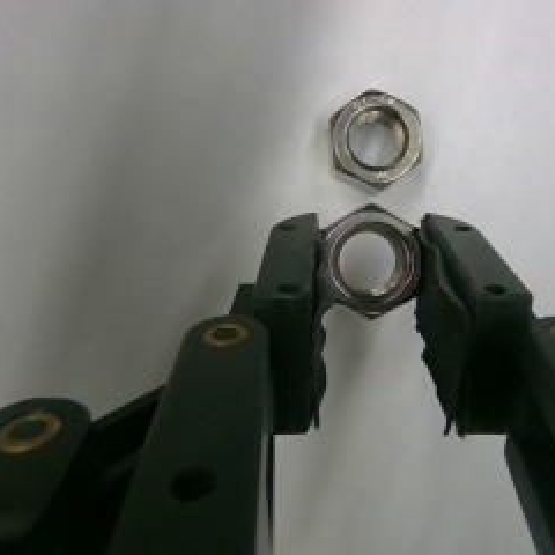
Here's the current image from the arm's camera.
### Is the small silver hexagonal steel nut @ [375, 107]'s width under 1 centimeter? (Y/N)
N

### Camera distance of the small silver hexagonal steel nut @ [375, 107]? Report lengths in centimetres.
11.7 centimeters

